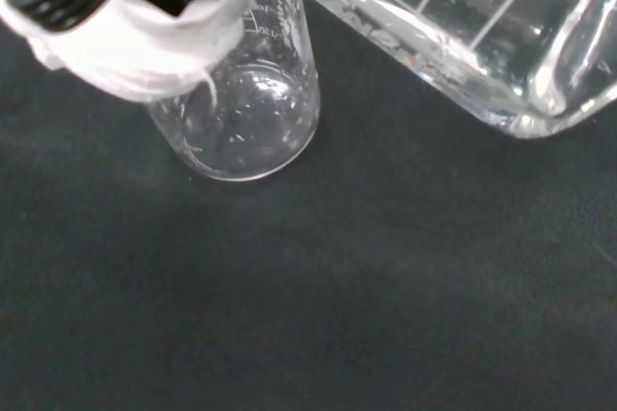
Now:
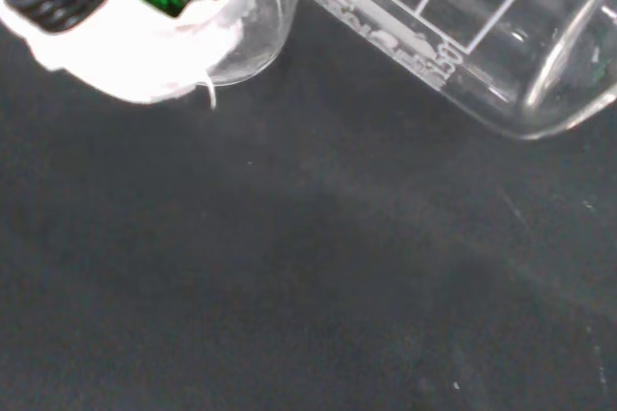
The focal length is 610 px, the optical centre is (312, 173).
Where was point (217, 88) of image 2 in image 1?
[252, 180]
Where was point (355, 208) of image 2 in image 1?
[411, 286]
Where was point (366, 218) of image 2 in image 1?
[425, 296]
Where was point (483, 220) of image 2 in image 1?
[576, 283]
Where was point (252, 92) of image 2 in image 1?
[287, 178]
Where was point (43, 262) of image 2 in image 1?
[83, 379]
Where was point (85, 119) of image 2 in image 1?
[126, 230]
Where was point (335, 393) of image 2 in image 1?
out of view
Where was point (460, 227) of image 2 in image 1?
[547, 295]
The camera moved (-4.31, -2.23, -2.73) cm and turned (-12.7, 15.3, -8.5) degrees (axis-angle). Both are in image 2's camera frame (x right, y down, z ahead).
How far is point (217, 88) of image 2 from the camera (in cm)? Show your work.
In image 1: (252, 180)
Lens distortion: small
With the camera's turn undone = (252, 180) rotated by (12.7, -15.3, 8.5) degrees = (85, 16)
Disparity in x = 85 - 217 = -132 px
Pixels from centre = 85 - 312 = -227 px
Depth = (focal length * move right - pixels from centre * move ahead) / disparity = (610 * (-4.31) - (-227) * (-2.73)) / (-132) = (-2629.1 - 619.71) / (-132) = -3248.81 / (-132) = 24.6 cm
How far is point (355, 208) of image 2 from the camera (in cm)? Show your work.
In image 1: (411, 286)
Lens distortion: small
With the camera's turn undone = (411, 286) rotated by (12.7, -15.3, 8.5) degrees = (239, 150)
Disparity in x = 239 - 355 = -116 px
Pixels from centre = 239 - 312 = -73 px
Depth = (focal length * move right - pixels from centre * move ahead) / disparity = (610 * (-4.31) - (-73) * (-2.73)) / (-116) = (-2629.1 - 199.29) / (-116) = -2828.39 / (-116) = 24.4 cm
